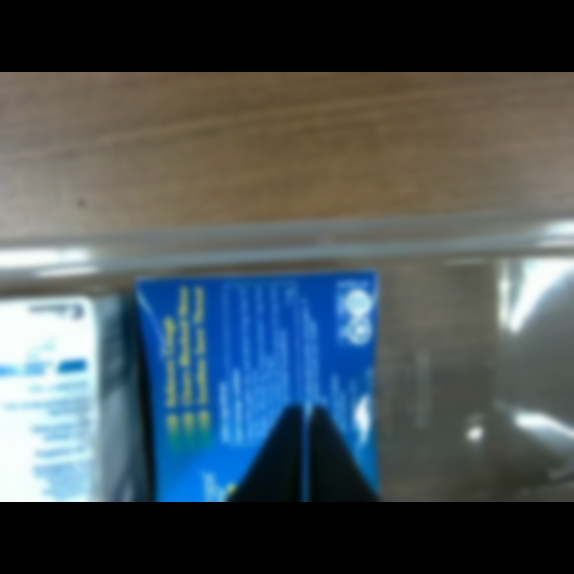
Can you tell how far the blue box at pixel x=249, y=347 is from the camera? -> 4.9 in
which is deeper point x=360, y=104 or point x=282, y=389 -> Point x=360, y=104
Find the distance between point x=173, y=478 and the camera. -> 5.0 in
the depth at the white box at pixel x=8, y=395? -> 4.8 in
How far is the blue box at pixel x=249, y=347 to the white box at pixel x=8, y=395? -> 2.9 in
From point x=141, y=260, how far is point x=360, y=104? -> 4.4 in
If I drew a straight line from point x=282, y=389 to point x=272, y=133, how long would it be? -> 4.1 in
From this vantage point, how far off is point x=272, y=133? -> 6.4 in
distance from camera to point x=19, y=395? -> 4.8 in
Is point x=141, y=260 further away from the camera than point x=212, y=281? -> Yes
